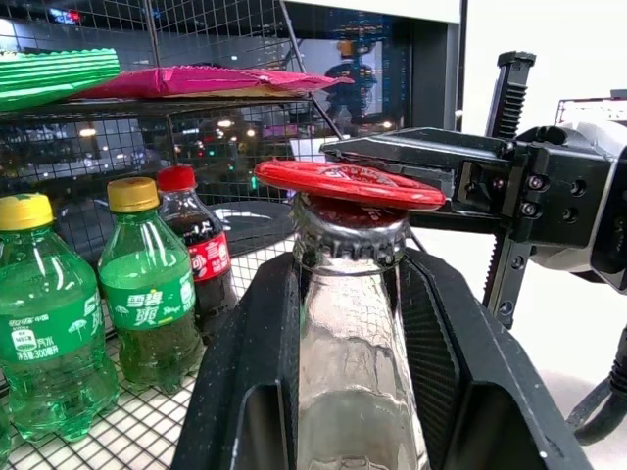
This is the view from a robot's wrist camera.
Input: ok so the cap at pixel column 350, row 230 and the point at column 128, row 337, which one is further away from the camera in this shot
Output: The point at column 128, row 337 is the farther one.
